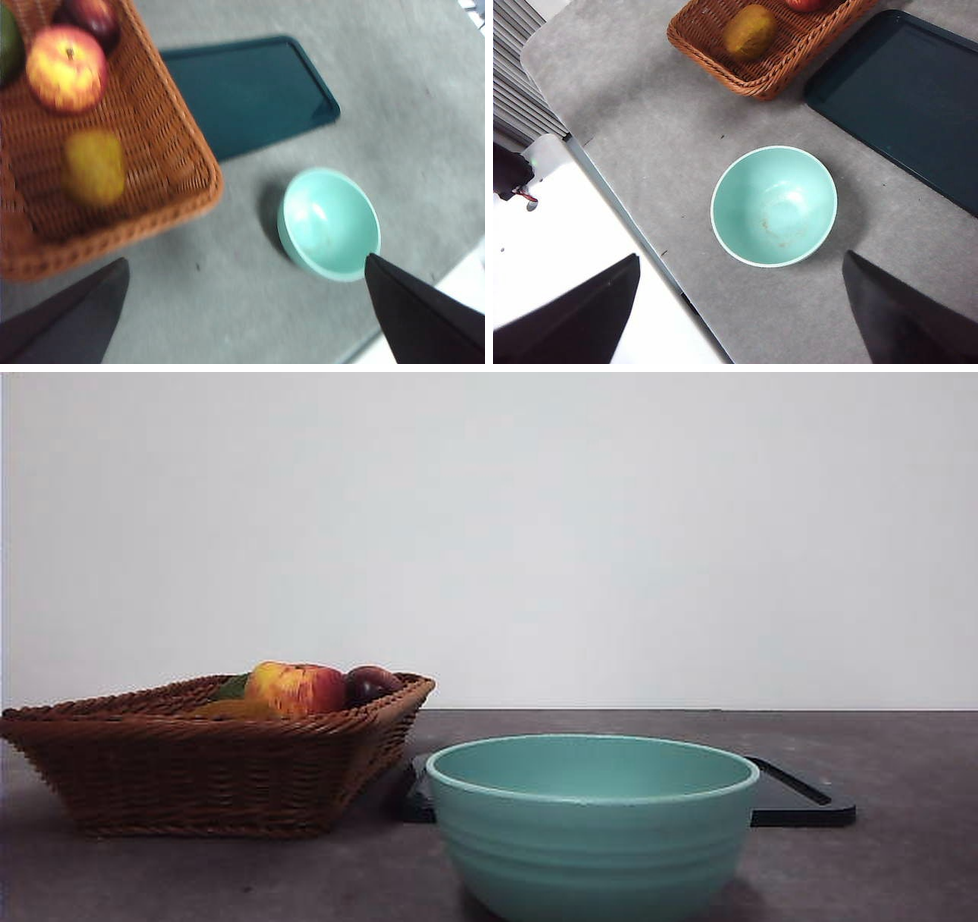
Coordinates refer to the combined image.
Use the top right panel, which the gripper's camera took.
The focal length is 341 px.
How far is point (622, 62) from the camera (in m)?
0.550
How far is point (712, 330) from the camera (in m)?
0.340
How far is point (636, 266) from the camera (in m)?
0.119
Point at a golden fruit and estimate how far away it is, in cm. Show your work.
Position in the image: (751, 32)
Opposite edges: (734, 16), (766, 50)
Apparent size = sqrt((766 - 734)**2 + (50 - 16)**2) = 47 px
Real size ~ 5.5 cm
Distance = focal length * real size / apparent size = 341 * 5.5 / 47 = 39.9 cm
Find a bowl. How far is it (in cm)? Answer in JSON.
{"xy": [773, 206], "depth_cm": 37.0}
